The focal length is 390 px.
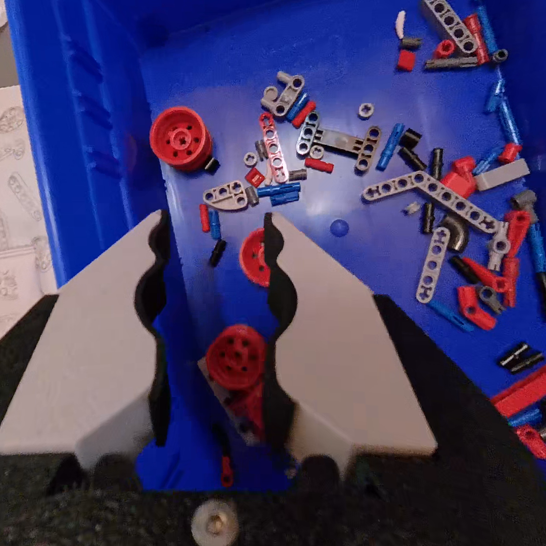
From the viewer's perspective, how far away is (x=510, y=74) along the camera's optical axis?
204mm

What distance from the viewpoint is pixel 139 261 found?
0.334ft

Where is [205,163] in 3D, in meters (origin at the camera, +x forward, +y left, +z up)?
(0.215, 0.040, 0.062)

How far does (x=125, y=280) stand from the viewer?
9.5cm

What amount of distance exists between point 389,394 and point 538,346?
0.177 metres

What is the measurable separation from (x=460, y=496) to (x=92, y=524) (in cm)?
5.2

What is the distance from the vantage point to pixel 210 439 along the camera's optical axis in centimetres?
22.0

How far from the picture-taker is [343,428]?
0.226ft

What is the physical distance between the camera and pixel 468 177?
20.7cm

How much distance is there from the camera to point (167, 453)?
6.81 inches

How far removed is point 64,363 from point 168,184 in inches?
6.47

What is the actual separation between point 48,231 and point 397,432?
118 millimetres

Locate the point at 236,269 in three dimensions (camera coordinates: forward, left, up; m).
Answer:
(0.221, 0.023, 0.002)

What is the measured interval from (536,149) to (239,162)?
0.142 m

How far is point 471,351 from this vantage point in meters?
0.218

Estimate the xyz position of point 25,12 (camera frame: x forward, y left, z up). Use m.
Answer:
(0.123, 0.088, 0.093)

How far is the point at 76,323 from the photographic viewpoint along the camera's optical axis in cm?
8.1
